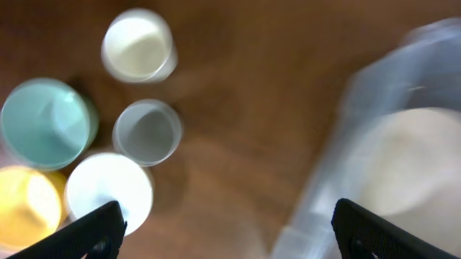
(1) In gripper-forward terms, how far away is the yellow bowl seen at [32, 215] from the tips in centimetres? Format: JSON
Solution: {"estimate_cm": 20.0}
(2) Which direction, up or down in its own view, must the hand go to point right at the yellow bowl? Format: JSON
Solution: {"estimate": "down"}
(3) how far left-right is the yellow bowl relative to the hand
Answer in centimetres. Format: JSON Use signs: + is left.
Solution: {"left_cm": 31.6}
